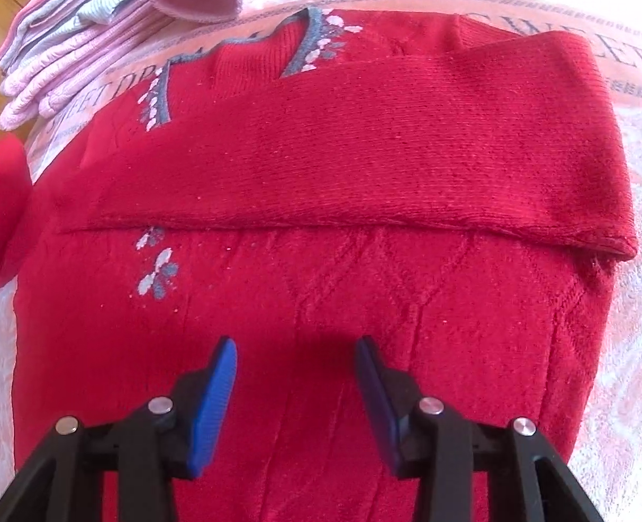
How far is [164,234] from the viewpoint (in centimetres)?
17.6

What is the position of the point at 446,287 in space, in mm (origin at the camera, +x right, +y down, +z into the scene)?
(49, 10, 120)

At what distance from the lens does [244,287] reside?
0.146 metres

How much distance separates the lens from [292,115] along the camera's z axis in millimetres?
164

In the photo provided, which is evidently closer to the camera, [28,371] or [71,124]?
[28,371]

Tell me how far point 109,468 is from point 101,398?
0.416ft

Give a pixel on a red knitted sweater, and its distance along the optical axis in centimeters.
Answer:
[295, 289], 13.9 centimeters

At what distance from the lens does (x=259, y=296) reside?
0.142 metres

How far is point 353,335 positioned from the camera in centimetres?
12.6

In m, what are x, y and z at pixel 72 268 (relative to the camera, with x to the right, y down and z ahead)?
(-0.194, 0.005, 0.200)

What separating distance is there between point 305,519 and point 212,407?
0.073 metres

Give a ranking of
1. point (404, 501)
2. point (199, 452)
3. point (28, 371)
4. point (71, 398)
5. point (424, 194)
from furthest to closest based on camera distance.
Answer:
1. point (28, 371)
2. point (71, 398)
3. point (424, 194)
4. point (404, 501)
5. point (199, 452)

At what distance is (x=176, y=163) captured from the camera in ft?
0.600

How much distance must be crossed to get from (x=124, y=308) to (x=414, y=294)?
0.160 meters

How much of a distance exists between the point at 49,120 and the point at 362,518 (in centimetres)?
65.8

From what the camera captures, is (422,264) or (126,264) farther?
(126,264)

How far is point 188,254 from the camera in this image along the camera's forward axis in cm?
16.3

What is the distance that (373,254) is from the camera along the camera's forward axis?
0.133 meters
